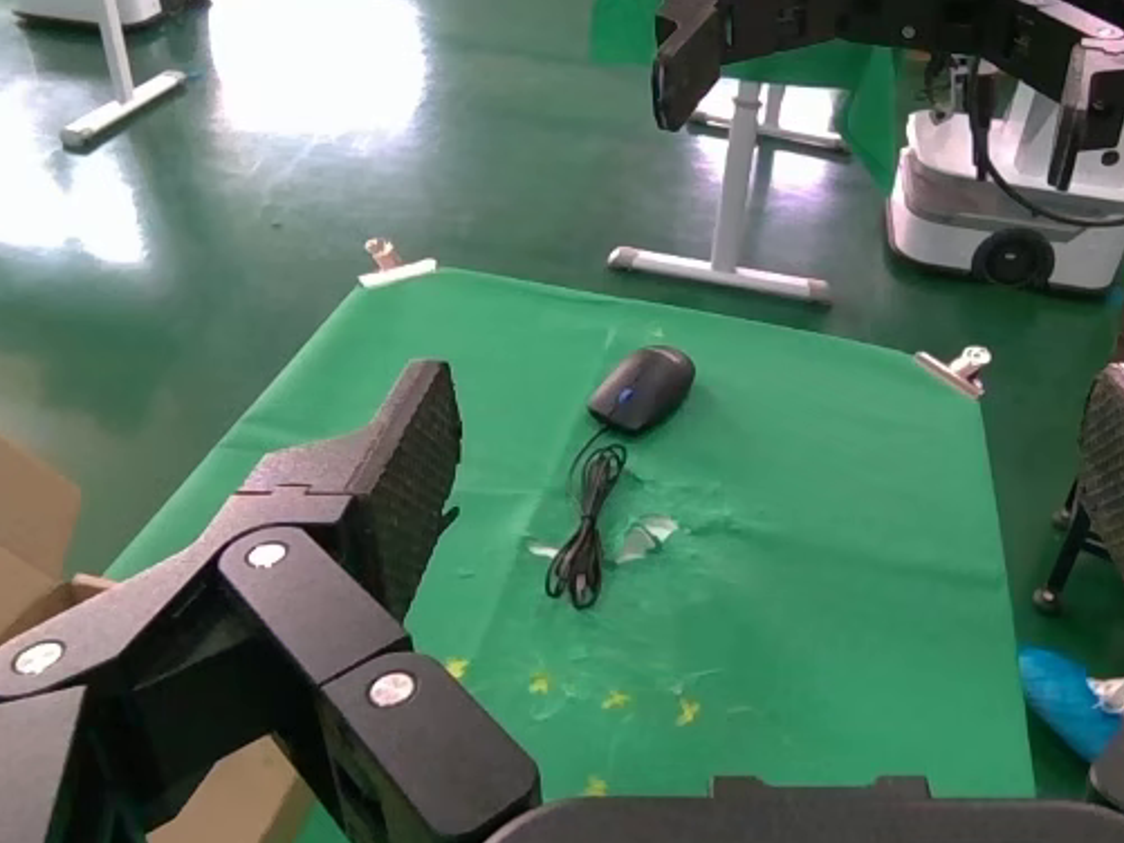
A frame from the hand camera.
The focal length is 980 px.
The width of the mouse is 2.4 in.
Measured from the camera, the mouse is 31.7 in away.
